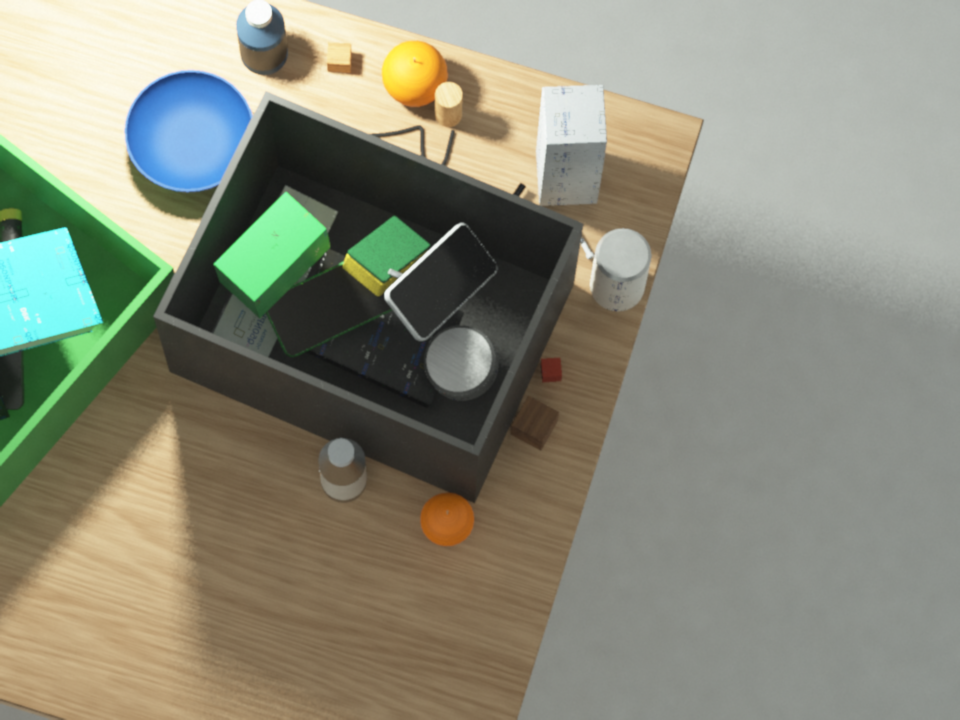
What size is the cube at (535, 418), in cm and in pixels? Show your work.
Actual size: about 5.0 cm
Edges: (524, 441), (544, 404)
Size in pixels = sqrt((544 - 524)^2 + (441 - 404)^2) = 42 px
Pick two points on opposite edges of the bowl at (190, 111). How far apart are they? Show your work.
Actual size: about 15.3 cm
Edges: (155, 183), (210, 73)
Size in pixels = sqrt((210 - 155)^2 + (183 - 73)^2) = 123 px
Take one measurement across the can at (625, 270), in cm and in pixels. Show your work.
Actual size: about 6.4 cm
Edges: (593, 265), (647, 274)
Size in pixels = sqrt((647 - 593)^2 + (274 - 265)^2) = 55 px
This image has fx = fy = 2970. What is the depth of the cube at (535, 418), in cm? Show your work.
Depth = focal length * actual size / size in pixels = 2970 * 5.0 / 42 = 353.6 cm
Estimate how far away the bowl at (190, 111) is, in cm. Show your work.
Depth = focal length * actual size / size in pixels = 2970 * 15.3 / 123 = 369.4 cm
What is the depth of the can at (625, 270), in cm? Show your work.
Depth = focal length * actual size / size in pixels = 2970 * 6.4 / 55 = 345.6 cm
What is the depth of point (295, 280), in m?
3.452
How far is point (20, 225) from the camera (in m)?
3.593
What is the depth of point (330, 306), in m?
3.468
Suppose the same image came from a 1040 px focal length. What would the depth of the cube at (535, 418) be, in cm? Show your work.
Depth = focal length * actual size / size in pixels = 1040 * 5.0 / 42 = 123.8 cm
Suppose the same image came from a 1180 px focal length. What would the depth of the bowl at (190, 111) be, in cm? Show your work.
Depth = focal length * actual size / size in pixels = 1180 * 15.3 / 123 = 146.8 cm
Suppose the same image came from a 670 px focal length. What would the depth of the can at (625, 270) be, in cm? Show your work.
Depth = focal length * actual size / size in pixels = 670 * 6.4 / 55 = 78.0 cm
